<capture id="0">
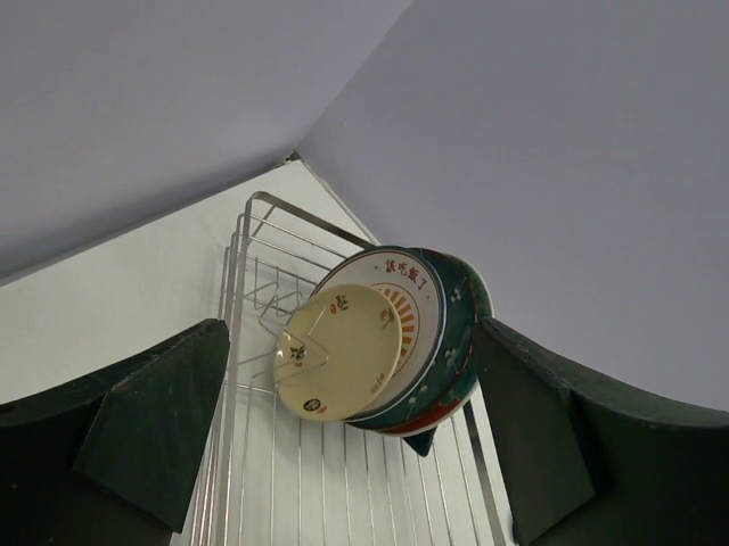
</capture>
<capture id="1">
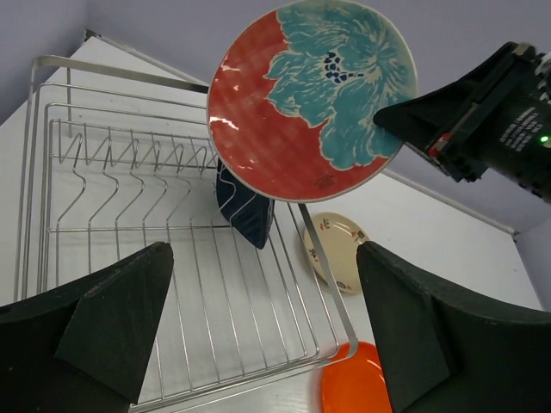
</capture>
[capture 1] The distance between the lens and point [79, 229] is 39.2 cm.
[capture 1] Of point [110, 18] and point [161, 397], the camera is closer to point [161, 397].
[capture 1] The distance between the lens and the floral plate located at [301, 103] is 33.2 cm.
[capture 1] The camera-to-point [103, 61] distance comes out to 57.5 cm.
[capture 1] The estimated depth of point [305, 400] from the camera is 40.3 cm.
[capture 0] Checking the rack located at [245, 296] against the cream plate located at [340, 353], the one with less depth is the cream plate.
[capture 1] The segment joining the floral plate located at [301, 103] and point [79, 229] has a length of 29.2 cm.
